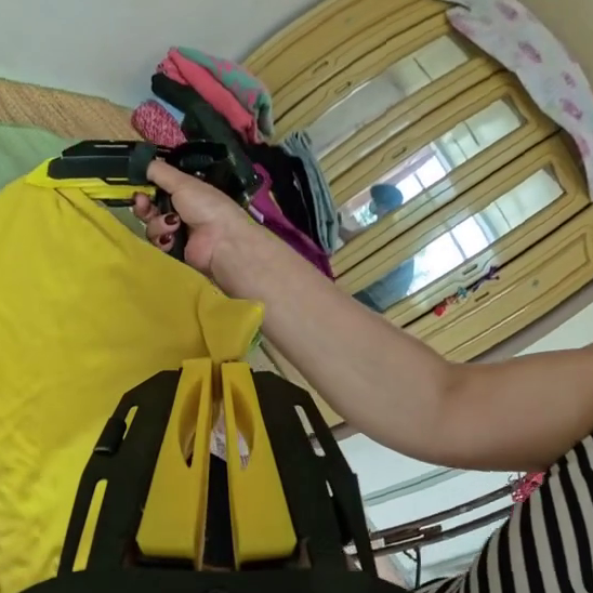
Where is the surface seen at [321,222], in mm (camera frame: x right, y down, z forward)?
(76, -208, 871)

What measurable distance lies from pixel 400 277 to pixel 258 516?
5.100 ft

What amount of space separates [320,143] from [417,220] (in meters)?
0.549

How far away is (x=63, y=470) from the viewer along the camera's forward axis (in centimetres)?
16.0

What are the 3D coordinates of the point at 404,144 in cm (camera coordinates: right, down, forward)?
(51.3, -70.2, 132.4)

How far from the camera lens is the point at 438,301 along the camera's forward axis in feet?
4.934

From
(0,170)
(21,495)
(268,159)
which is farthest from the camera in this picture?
(268,159)

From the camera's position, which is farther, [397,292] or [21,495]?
[397,292]

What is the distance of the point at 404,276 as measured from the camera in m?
1.511

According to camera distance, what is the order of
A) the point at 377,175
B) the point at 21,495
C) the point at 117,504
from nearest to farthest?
the point at 117,504 → the point at 21,495 → the point at 377,175

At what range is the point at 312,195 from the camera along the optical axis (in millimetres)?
857

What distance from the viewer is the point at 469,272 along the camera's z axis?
143.1 centimetres

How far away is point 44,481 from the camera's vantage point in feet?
0.477

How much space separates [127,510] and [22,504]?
195mm

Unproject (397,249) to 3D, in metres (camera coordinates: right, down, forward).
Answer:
(0.485, -0.235, 1.464)

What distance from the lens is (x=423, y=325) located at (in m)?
1.550

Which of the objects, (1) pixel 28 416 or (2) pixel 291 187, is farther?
(2) pixel 291 187

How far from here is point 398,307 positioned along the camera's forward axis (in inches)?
60.90

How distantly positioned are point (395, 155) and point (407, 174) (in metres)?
0.101

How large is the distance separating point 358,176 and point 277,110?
0.463 m

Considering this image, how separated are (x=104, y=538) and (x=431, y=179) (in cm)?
159.8

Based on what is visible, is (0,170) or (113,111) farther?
(113,111)

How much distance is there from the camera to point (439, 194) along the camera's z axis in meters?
1.365
